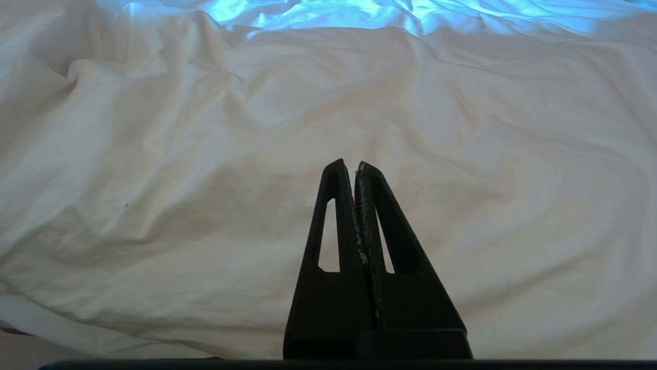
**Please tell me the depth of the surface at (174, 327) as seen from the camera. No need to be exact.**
288 mm

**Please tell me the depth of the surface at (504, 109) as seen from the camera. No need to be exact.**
339 mm

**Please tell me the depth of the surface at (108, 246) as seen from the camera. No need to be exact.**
287 mm

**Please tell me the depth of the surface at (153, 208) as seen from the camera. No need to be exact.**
286 mm

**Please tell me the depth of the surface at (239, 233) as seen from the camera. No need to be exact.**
276 mm

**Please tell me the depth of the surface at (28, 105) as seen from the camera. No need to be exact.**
322 mm

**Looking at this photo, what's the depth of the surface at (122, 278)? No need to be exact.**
293 mm

